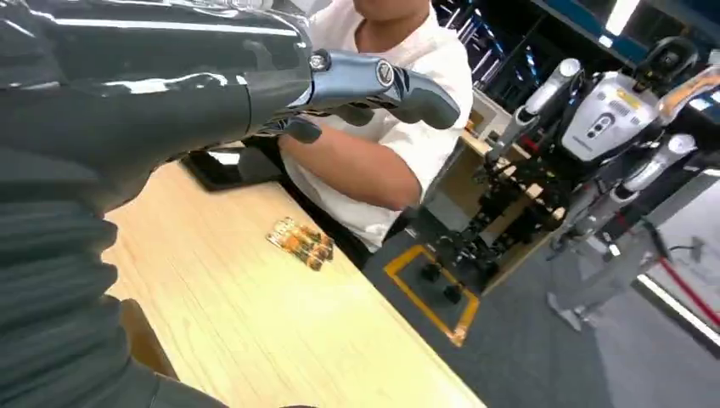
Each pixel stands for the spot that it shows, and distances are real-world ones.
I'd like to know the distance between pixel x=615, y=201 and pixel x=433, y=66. About 1.110 meters
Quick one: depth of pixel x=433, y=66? About 0.590 meters
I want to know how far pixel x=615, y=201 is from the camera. About 1.321 meters
